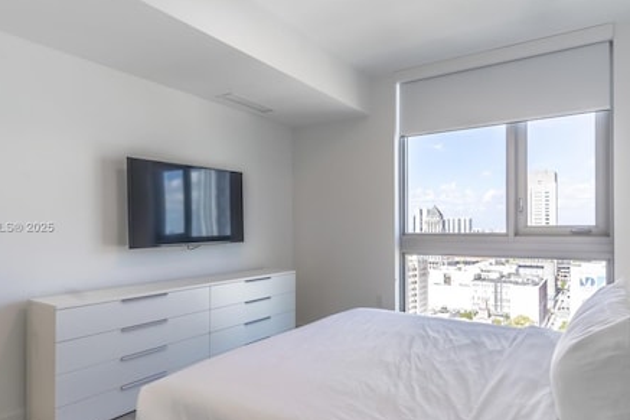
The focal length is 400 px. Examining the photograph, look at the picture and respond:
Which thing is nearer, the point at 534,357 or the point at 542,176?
the point at 534,357

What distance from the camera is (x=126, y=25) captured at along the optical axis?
2.33 metres

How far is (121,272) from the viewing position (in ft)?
9.90

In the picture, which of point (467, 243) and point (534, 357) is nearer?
point (534, 357)

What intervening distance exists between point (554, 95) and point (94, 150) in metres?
3.45

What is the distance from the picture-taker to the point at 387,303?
3822mm

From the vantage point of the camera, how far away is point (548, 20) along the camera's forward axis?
9.54 ft

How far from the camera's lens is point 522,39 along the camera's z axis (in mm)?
3189

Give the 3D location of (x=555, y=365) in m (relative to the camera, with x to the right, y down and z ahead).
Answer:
(0.69, 0.45, 1.11)

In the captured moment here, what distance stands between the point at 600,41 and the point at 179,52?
301 cm

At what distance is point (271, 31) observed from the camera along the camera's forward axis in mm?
2869

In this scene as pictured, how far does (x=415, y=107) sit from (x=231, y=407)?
324cm

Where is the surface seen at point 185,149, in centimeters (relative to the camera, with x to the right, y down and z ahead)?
(-108, -50, 348)

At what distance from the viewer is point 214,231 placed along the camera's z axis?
3.56 meters

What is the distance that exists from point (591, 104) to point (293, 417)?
316 cm

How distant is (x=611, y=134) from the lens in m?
2.96

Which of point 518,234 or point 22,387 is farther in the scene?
point 518,234

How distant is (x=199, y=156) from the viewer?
3602mm

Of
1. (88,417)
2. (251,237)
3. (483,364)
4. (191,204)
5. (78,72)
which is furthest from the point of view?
(251,237)

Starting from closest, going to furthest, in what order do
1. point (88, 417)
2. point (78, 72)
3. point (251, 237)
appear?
point (88, 417) → point (78, 72) → point (251, 237)

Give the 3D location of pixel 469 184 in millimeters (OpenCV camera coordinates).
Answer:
(1404, -228, 3632)

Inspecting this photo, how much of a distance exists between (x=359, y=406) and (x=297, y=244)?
325cm

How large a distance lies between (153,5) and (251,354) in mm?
1801
